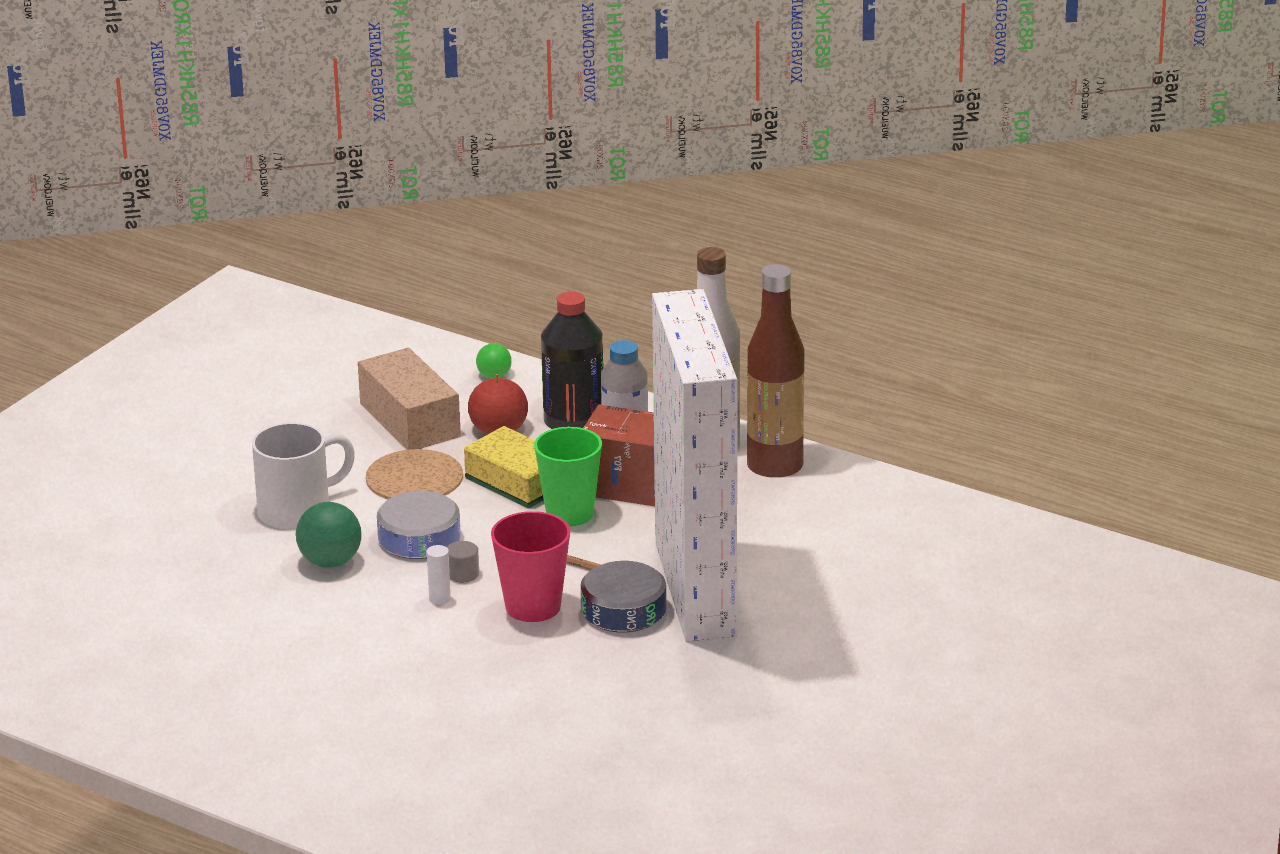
[request] Is the can at (623, 596)'s width bigger than 0.6 ft?
[reply] nope
[request] From the camera, how far is the box at (409, 399), in feet? Round it. Just the number.
[reply] 12
[request] How far apart are the can at (623, 596) and the bottle at (775, 382) in real space, point to point, in feet? Round it. Just the number.
[reply] 1
